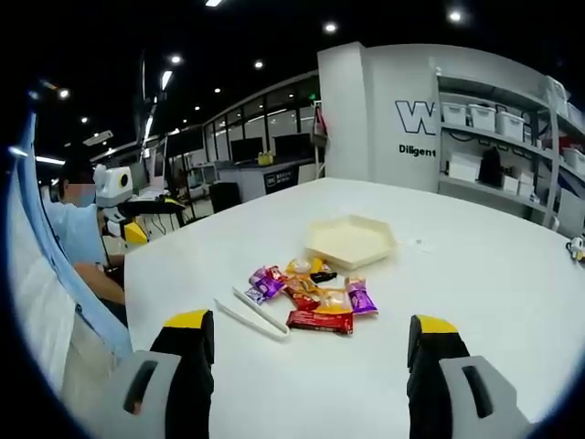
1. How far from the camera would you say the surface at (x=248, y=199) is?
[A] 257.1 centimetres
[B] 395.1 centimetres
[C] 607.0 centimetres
[A] 257.1 centimetres
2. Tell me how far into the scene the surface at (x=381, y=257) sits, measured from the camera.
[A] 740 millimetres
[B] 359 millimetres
[B] 359 millimetres
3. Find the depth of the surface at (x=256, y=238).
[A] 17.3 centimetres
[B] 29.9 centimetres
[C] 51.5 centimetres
[C] 51.5 centimetres
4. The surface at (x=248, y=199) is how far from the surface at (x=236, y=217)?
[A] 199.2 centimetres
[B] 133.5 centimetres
[A] 199.2 centimetres
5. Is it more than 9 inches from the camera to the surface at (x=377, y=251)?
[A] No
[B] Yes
[B] Yes
